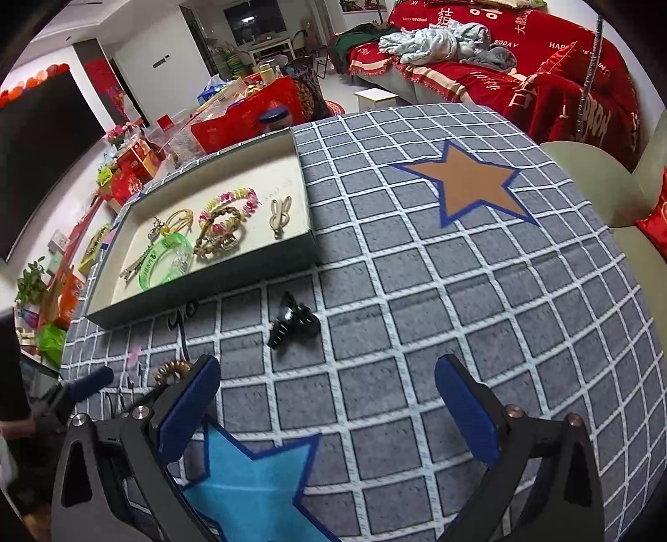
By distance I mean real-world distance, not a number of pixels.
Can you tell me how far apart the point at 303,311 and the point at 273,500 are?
0.424 ft

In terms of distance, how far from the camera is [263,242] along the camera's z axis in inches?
8.89

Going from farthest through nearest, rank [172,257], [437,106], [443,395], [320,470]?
[437,106] → [172,257] → [320,470] → [443,395]

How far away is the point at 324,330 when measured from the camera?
0.564ft

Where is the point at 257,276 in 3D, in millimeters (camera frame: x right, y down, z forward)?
(-55, -7, 201)

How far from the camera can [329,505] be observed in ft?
0.361

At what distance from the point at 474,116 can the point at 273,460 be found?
494mm

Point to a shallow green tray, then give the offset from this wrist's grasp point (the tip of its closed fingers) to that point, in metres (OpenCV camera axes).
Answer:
[311, 246], offset (-0.012, -0.065, 0.056)

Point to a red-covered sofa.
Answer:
(479, 78)

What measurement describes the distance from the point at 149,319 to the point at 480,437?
281 mm

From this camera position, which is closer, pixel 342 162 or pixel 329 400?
pixel 329 400

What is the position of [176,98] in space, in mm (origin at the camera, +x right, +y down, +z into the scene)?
(-2580, -3217, 2967)

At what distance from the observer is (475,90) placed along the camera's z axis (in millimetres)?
655

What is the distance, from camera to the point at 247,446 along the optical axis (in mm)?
139

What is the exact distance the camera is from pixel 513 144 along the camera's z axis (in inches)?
9.59

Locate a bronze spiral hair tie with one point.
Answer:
(173, 371)

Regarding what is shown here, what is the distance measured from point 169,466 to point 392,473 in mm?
166

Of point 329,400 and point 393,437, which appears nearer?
point 393,437

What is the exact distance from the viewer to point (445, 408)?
12.8cm

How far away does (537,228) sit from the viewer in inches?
6.78

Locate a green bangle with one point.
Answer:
(167, 259)
